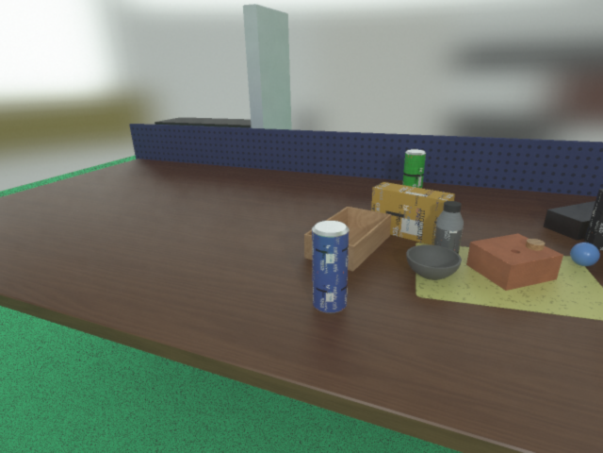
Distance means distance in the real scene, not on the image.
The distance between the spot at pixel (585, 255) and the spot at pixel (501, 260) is 181 mm.
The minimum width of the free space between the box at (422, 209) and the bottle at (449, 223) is 21 mm.
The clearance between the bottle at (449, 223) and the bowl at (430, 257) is 9 mm.
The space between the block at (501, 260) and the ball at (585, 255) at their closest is 66 mm.
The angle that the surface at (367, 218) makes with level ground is 90 deg.
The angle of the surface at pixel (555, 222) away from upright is 0 deg.
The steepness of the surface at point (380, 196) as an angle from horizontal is 90 deg.
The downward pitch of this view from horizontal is 23 deg.
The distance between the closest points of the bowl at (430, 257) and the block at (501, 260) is 35 mm.
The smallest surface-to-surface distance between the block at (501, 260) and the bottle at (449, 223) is 19 mm.
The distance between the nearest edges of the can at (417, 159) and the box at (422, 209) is 187 mm.
